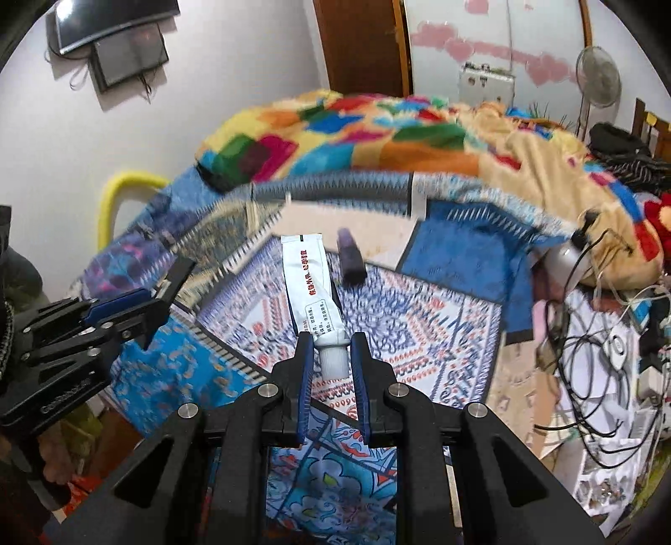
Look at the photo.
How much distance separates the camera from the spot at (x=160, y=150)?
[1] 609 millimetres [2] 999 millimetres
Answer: [2]
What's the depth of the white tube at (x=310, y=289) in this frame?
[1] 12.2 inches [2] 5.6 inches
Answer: [2]
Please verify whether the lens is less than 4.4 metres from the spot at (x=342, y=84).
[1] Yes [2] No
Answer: [1]
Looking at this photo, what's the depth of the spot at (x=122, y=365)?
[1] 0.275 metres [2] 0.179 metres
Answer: [1]
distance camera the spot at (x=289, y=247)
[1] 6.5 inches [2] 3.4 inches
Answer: [1]
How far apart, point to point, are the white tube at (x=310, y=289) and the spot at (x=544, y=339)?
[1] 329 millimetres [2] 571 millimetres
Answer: [1]
